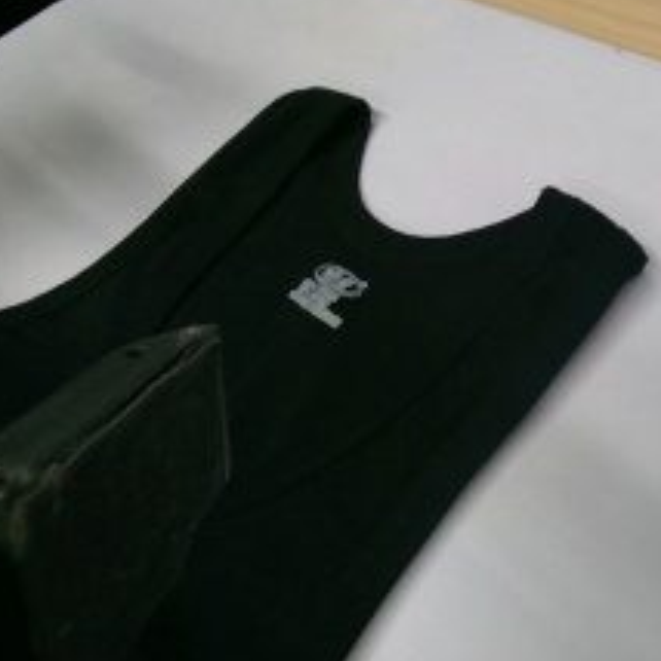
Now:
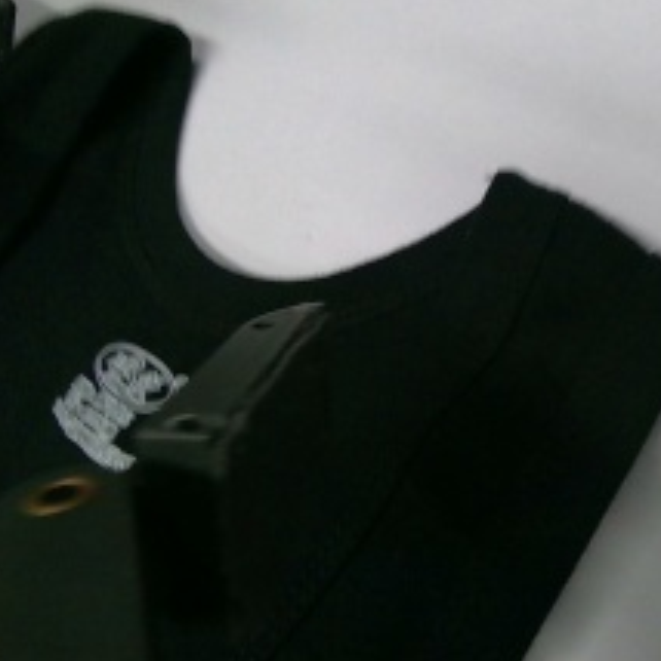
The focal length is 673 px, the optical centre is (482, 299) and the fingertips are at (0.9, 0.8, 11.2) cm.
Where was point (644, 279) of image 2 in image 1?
[614, 239]
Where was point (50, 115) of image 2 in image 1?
[286, 145]
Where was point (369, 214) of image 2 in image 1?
[471, 208]
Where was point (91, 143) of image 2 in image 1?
[309, 161]
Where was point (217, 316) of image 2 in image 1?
[383, 252]
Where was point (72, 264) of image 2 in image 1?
[298, 223]
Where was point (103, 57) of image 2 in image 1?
[322, 116]
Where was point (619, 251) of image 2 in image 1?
[603, 226]
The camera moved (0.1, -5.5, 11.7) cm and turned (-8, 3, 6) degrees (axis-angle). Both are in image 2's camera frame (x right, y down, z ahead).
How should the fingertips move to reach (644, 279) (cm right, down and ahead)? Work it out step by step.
Same point in image 1: (614, 239)
Lens distortion: small
Without the rotation = (614, 239) rotated by (8, -3, -6) degrees = (568, 132)
Disparity in y = 132 - 279 = -147 px
Pixels from centre = 132 - 299 = -167 px
Depth = (focal length * move down - pixels from centre * move ahead) / disparity = (673 * (-5.5) - (-167) * 11.7) / (-147) = (-3701.5 - (-1953.9)) / (-147) = -1747.6 / (-147) = 11.9 cm
Right of the camera = (x - centre x) * depth / focal length = (644 - 482) * 11.9 / 673 = 2.9 cm
Down from the camera = (y - centre y) * depth / focal length = (279 - 299) * 11.9 / 673 = -0.4 cm
Offset = (right, down, depth) - fingertips = (2.9, -0.4, 11.9) - (0.9, 0.8, 11.2) = (2.0, -1.2, 0.7) cm
Between the fingers? maybe
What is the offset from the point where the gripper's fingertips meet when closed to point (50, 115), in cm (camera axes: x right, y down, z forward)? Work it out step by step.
Same point in image 1: (286, 145)
Lens distortion: small
Without the rotation = (286, 145) rotated by (8, -3, -6) degrees = (217, 64)
Disparity in x = 217 - 50 = 167 px
Pixels from centre = 217 - 482 = -265 px
Depth = (focal length * move right - pixels from centre * move ahead) / disparity = (673 * 0.1 - (-265) * 11.7) / 167 = (67.3 - (-3100.5)) / 167 = 3167.8 / 167 = 19.0 cm
Right of the camera = (x - centre x) * depth / focal length = (50 - 482) * 19.0 / 673 = -12.2 cm
Down from the camera = (y - centre y) * depth / focal length = (115 - 299) * 19.0 / 673 = -5.2 cm
Offset = (right, down, depth) - fingertips = (-12.2, -5.2, 19.0) - (0.9, 0.8, 11.2) = (-13.1, -6.0, 7.8) cm
Between the fingers? no
